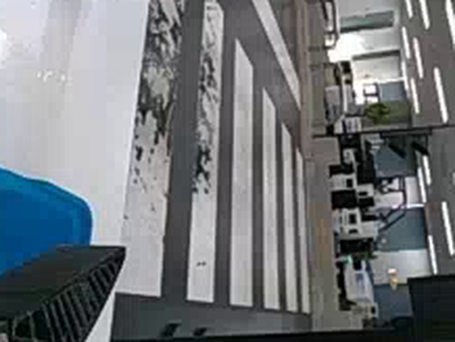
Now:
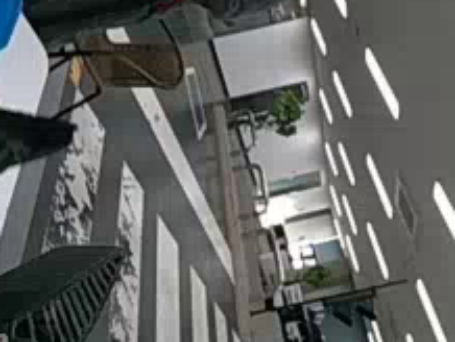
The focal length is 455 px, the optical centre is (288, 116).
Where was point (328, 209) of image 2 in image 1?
[397, 51]
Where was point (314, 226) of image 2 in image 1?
[380, 66]
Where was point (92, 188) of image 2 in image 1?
[180, 6]
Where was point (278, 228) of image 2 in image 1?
[345, 64]
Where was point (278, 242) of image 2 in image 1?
[344, 77]
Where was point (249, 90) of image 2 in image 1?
out of view
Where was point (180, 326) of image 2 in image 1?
[253, 136]
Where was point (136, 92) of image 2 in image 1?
out of view
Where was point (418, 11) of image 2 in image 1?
out of view
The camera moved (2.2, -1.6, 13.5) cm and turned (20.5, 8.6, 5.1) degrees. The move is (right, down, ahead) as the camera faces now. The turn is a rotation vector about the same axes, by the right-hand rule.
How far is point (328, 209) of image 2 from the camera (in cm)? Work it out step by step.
In image 1: (397, 51)
Lens distortion: small
Without the rotation = (397, 51) rotated by (-20.5, -8.6, -5.1) degrees = (328, 209)
Shift in x = 328 - 328 = 0 px, too small to triangulate
Depth ≈ 1028.8 cm
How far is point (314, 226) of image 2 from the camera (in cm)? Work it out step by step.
In image 1: (380, 66)
Lens distortion: small
Without the rotation = (380, 66) rotated by (-20.5, -8.6, -5.1) degrees = (314, 226)
Shift in x = 314 - 314 = 0 px, too small to triangulate
Depth ≈ 1028.6 cm
